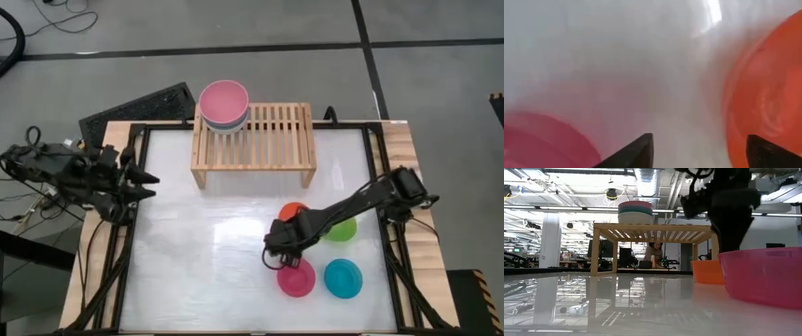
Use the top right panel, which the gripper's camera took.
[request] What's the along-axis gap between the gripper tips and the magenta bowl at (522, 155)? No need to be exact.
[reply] 3 centimeters
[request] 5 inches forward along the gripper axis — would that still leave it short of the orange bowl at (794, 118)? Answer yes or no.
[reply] No
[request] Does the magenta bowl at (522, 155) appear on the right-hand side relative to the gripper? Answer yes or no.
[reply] No
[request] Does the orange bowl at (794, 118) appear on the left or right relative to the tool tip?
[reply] Right
